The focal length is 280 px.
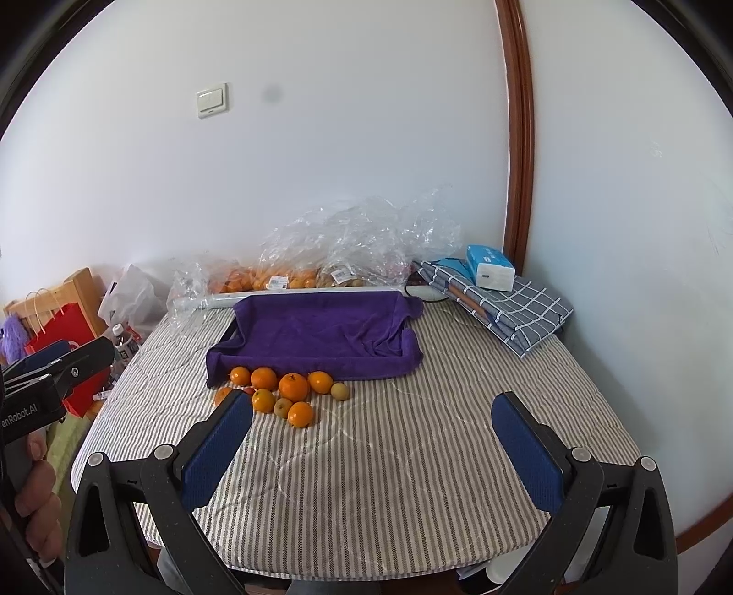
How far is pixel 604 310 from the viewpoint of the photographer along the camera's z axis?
422 millimetres

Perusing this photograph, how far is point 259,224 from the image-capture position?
681 millimetres

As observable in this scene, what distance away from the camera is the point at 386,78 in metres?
0.517

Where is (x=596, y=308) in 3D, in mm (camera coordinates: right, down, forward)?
(466, -6, 447)

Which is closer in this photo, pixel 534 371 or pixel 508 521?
pixel 508 521

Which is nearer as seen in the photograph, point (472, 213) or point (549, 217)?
point (549, 217)

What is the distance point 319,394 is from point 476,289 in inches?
13.39

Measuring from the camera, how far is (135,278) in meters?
0.582

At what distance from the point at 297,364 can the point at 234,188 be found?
517 millimetres

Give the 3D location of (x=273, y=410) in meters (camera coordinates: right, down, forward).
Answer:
(-0.140, 0.143, 0.371)

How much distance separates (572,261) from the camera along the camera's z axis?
514 millimetres

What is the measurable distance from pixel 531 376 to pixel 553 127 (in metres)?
0.574

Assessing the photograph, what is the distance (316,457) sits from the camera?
0.999ft

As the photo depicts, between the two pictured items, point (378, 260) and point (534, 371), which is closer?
point (534, 371)

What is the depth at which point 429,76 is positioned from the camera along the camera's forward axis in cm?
51.4

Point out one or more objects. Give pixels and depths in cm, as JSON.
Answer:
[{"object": "tissue pack", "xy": [490, 268], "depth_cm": 55.5}, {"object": "folded checked cloth", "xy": [504, 311], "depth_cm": 46.6}]

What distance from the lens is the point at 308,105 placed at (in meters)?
0.540

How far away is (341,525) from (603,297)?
23.16 inches
